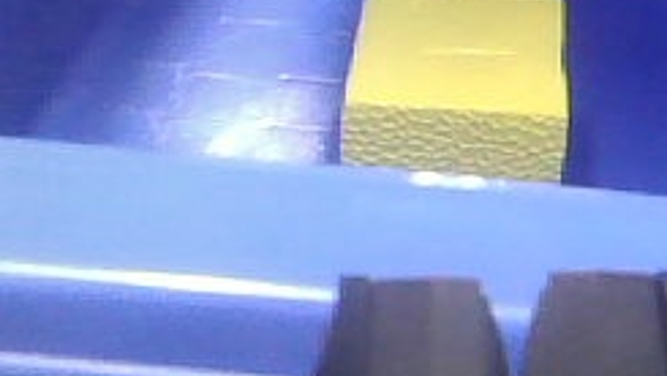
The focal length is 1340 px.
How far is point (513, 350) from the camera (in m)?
0.151
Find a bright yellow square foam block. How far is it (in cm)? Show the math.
Position in the image: (458, 72)
Opposite edges: (349, 74), (566, 90)
Size in the image = sqrt((566 - 349)^2 + (90 - 74)^2) = 218 px
True size ≈ 6.0 cm
Depth = focal length * true size / size in the image = 1340 * 6.0 / 218 = 36.9 cm
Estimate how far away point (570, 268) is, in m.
0.164
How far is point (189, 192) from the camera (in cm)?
16.7
